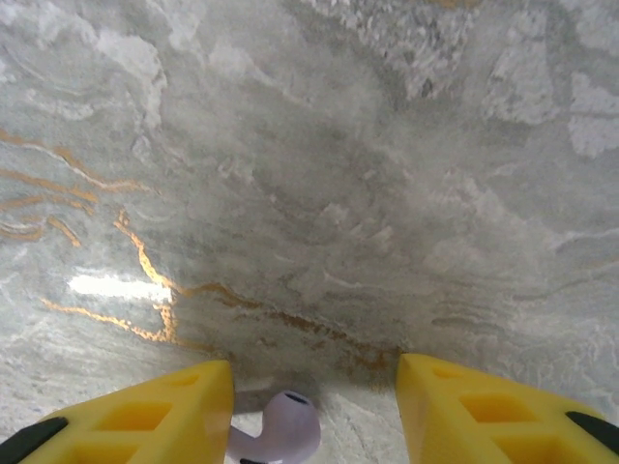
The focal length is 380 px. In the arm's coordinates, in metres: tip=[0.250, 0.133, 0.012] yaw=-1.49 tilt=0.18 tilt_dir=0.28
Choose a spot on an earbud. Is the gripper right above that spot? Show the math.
Earbud: at (288, 439)
Going straight down, the gripper lands at: (315, 373)
Offset right in the image ≈ -0.007 m
Offset up in the image ≈ -0.013 m
Image right, in the arm's axes = (cos(yaw), sin(yaw)) = (cos(-1.49), sin(-1.49)) = (0.081, -0.997)
Image up, in the arm's axes = (-sin(yaw), cos(yaw)) = (0.997, 0.081)
Move = offset right × image right + offset up × image up = -0.007 × (0.081, -0.997) + (-0.013) × (0.997, 0.081) = (-0.014, 0.006) m
New position = tip + move = (0.250, 0.133) + (-0.014, 0.006) = (0.236, 0.139) m
Distance to move = √((-0.014)² + 0.006²) = 0.015 m
Lined up (within 0.02 m)? 0.015 < 0.02, so yes
